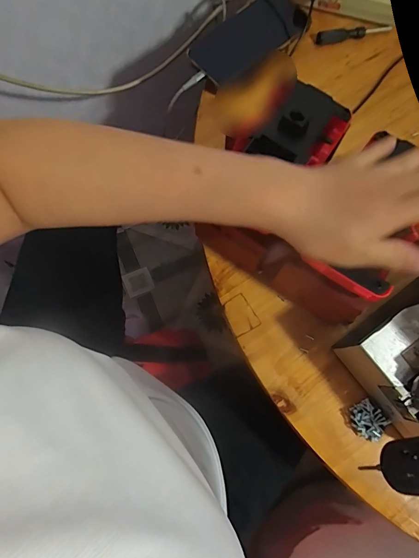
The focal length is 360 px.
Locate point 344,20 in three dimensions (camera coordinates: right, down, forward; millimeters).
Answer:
(187, -358, 502)

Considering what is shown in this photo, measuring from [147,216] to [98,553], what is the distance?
0.195 meters

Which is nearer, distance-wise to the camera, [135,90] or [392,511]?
[392,511]

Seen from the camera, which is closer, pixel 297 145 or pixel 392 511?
pixel 297 145

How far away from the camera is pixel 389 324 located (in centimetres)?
32.3

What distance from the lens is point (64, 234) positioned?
64.9 cm

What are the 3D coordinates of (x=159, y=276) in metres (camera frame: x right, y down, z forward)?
(-0.166, -0.007, 1.216)

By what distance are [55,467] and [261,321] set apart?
0.270 meters

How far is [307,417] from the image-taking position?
383 mm

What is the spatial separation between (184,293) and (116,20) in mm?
791

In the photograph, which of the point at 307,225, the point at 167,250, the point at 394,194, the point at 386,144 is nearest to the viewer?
the point at 307,225

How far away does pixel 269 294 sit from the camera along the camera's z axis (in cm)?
41.4

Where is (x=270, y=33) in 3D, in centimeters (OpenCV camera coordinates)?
(9.6, -39.0, 57.7)

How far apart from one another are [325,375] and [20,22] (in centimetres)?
61.4

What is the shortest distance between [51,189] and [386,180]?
242 mm

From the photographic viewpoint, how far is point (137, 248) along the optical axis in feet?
3.982

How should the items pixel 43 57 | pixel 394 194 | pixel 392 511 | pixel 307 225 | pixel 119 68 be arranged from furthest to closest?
pixel 119 68 → pixel 43 57 → pixel 392 511 → pixel 394 194 → pixel 307 225

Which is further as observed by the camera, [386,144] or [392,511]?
[392,511]

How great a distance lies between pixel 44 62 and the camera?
0.590 meters

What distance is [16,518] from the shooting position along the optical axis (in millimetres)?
148

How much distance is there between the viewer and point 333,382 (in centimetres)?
39.1

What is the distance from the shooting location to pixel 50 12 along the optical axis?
50.4 centimetres

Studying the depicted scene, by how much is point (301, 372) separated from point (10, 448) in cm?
29.8
